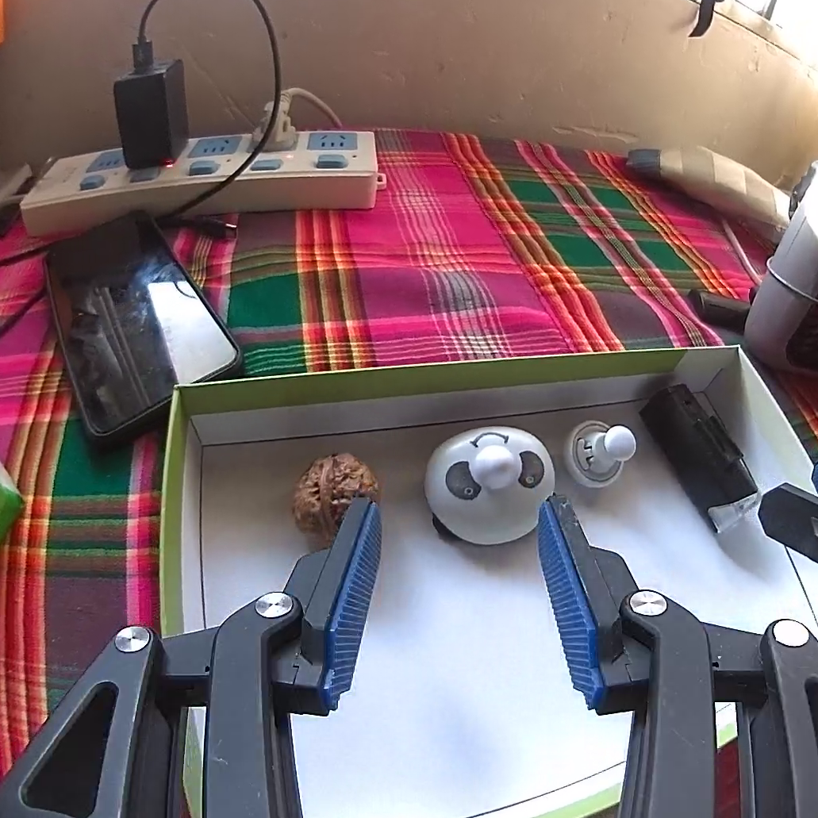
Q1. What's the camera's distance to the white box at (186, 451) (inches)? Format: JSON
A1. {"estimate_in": 5.6}

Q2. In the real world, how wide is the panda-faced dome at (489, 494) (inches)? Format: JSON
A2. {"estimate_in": 1.8}

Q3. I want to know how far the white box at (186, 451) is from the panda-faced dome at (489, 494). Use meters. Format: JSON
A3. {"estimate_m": 0.102}

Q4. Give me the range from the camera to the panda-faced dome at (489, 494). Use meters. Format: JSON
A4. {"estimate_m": 0.157}

